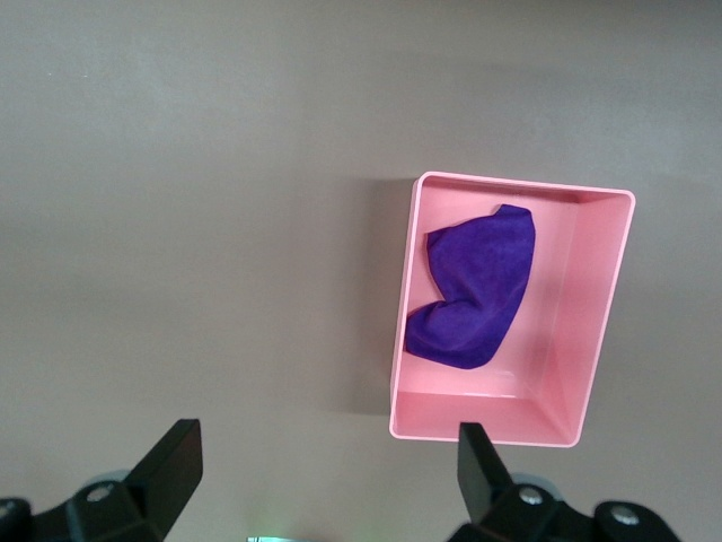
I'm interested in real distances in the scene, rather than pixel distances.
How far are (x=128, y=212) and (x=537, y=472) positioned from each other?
27.41 inches

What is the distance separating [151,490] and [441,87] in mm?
527

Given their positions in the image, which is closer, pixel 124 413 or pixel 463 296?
pixel 463 296

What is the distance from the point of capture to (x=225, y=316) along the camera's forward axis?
592 mm

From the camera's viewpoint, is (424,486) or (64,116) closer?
(64,116)

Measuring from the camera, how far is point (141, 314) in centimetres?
58.7

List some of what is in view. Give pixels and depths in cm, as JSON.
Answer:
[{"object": "tub", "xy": [597, 306], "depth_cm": 51.8}, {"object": "cloth", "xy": [473, 288], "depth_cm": 54.5}]

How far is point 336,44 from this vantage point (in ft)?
1.695

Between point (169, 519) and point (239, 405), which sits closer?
point (169, 519)

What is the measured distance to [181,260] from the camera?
57.1 cm

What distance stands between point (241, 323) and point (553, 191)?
0.440 m

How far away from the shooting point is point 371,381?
0.623m

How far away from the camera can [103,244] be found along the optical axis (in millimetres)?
563

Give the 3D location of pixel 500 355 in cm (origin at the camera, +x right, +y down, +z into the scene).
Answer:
(19.3, 11.7, 61.8)

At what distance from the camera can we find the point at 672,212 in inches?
22.76

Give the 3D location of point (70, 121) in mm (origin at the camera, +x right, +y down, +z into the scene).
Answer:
(-358, -185, 527)

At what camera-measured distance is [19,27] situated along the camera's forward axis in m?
0.503

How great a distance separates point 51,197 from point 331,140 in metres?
0.361
